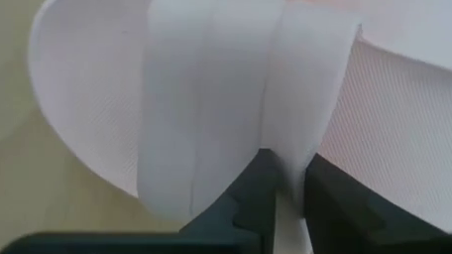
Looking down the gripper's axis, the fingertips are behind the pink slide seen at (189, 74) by 6 millimetres.
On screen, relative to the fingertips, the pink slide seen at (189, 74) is higher.
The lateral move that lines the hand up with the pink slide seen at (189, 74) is 30 millimetres to the left.
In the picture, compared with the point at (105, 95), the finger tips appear lower.
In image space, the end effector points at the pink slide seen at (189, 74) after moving up.
